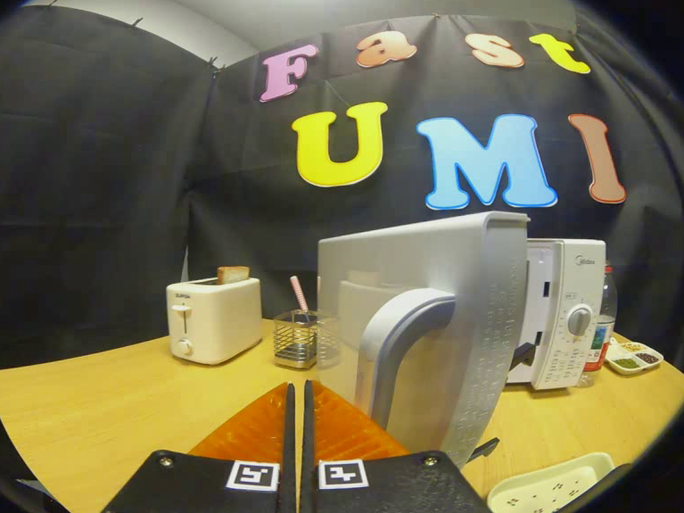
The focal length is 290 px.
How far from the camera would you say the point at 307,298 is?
32.71 inches

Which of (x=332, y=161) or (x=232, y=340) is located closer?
(x=232, y=340)

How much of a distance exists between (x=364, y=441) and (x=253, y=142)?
1.032m

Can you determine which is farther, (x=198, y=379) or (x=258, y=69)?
(x=258, y=69)

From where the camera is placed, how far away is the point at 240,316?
1.703ft

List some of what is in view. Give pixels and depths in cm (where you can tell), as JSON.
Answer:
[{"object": "toaster", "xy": [213, 318], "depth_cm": 44.7}, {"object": "wooden table", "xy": [99, 418], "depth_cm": 21.2}, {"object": "microwave door", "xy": [429, 329]}, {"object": "wire basket", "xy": [299, 340]}, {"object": "pale tray", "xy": [549, 490]}, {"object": "bottle", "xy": [605, 320]}]

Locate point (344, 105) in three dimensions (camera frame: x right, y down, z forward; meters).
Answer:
(0.025, -0.547, 0.812)

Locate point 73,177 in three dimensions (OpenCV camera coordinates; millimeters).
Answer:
(-778, -289, 558)

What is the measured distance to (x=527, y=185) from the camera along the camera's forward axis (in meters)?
0.606

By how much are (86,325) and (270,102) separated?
1.072 m

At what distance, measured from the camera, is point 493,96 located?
0.634 meters

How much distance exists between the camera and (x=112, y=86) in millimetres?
603

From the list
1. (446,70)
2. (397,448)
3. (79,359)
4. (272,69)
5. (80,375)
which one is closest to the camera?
(397,448)

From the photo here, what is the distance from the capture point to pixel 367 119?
0.778 m

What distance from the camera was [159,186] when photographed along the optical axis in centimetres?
84.9

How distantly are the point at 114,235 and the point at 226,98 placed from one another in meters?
0.777

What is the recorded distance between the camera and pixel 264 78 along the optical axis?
0.943 m

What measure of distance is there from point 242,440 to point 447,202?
2.360 ft
